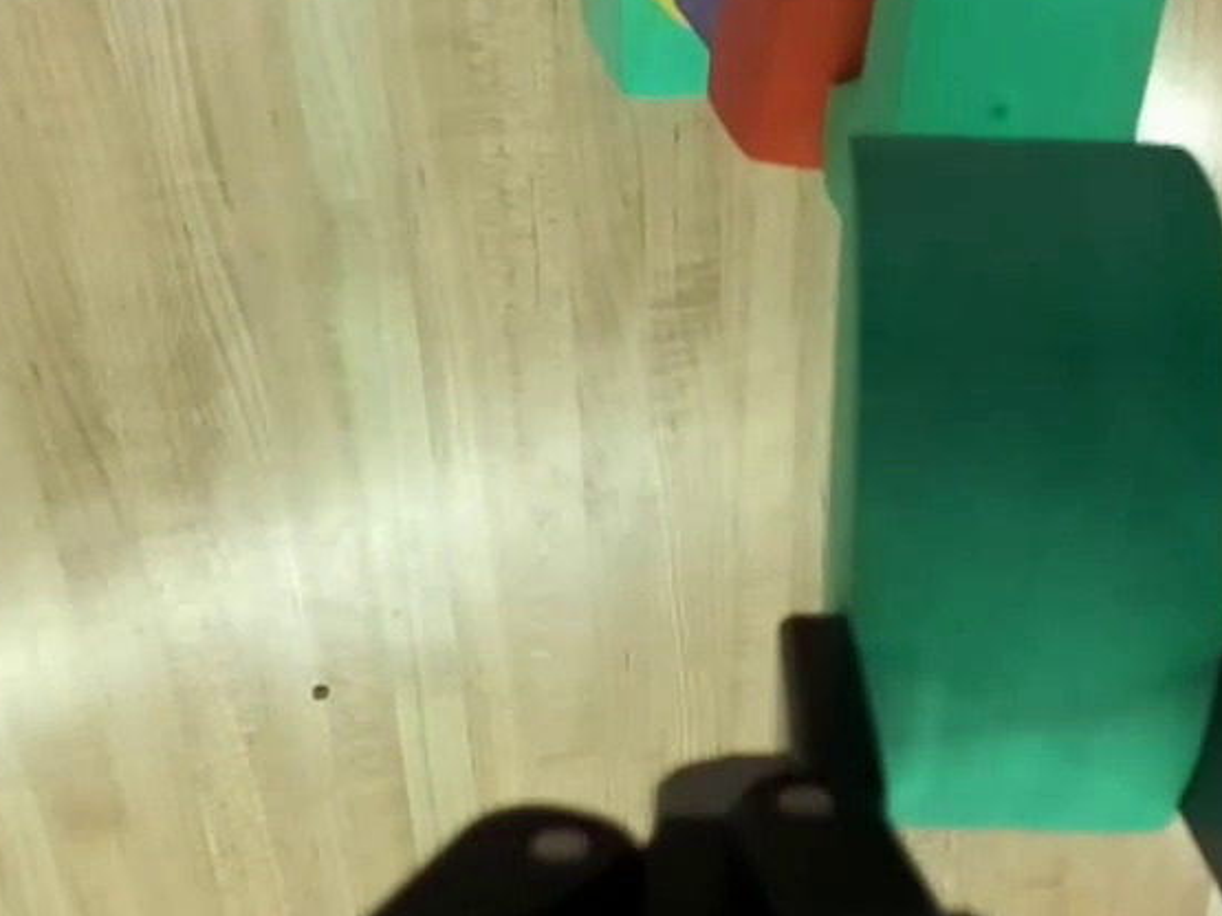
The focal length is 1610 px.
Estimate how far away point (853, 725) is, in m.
0.141
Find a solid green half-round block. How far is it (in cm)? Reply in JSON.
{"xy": [1040, 298], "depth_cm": 16.2}
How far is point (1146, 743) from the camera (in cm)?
16.2
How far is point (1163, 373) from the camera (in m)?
0.160
